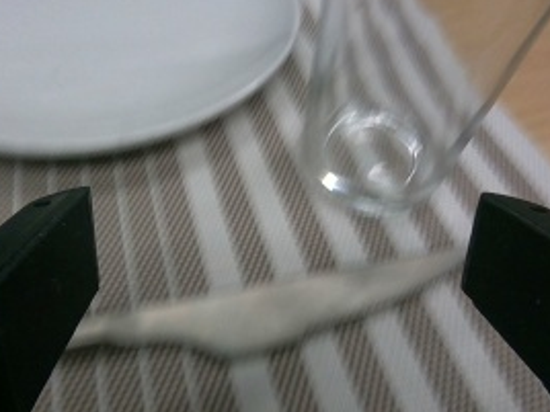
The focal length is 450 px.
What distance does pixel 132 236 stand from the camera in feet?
0.518

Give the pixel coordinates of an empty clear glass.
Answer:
[380,146]

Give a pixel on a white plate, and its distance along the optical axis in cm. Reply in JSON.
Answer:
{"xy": [70, 46], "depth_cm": 21.5}

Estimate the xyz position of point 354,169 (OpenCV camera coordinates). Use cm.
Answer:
(2.8, -1.3, 16.0)

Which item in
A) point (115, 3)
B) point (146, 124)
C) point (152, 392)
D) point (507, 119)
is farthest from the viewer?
point (115, 3)

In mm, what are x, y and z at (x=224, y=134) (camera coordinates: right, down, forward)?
(-22, -31, 191)

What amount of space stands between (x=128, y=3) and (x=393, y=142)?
0.577 feet

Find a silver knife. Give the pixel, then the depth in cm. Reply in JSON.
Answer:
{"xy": [267, 312], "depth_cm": 14.2}

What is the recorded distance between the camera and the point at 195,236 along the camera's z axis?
16.1cm

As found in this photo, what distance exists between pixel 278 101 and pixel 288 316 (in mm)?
104

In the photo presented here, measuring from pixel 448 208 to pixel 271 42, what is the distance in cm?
11.0

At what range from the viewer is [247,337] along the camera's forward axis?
0.137 metres

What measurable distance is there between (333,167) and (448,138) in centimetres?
4.0

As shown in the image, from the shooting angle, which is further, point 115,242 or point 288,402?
point 115,242

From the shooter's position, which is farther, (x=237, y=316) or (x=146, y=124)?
(x=146, y=124)

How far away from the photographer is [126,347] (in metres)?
0.135

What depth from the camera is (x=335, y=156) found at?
0.527ft

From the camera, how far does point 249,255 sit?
0.158 meters

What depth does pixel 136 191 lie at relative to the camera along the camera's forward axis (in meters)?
0.169

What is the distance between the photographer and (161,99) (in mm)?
195
